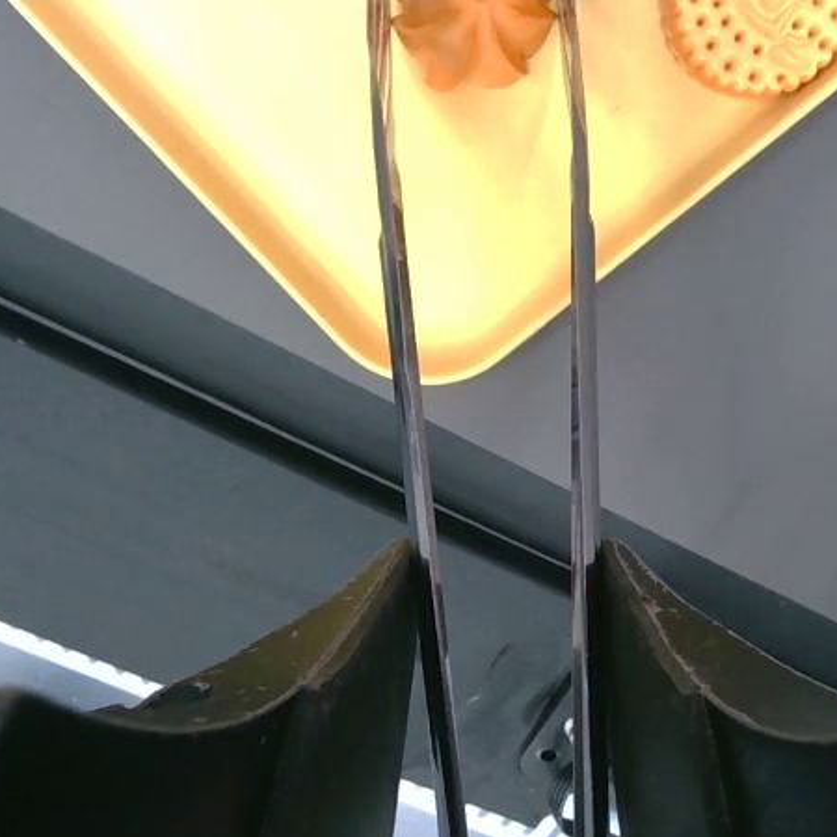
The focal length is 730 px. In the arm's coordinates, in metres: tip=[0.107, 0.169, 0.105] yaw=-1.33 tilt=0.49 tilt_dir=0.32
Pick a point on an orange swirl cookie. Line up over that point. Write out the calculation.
Orange swirl cookie: pixel (746, 47)
Where the gripper would land: (524, 399)
Gap right in the picture ≈ 0.056 m
Gap up in the picture ≈ 0.102 m
Picture right, in the arm's axes = (cos(yaw), sin(yaw)) = (cos(-1.33), sin(-1.33)) = (0.238, -0.971)
Picture up, in the arm's axes = (-sin(yaw), cos(yaw)) = (0.971, 0.238)
Move = gap right × picture right + gap up × picture up = 0.056 × (0.238, -0.971) + 0.102 × (0.971, 0.238) = (0.112, -0.030) m
New position = tip + move = (0.107, 0.169) + (0.112, -0.030) = (0.219, 0.139) m
Length of the move = √(0.112² + (-0.030)²) = 0.116 m
Lined up already (within 0.02 m)? 0.116 ≥ 0.02, so no
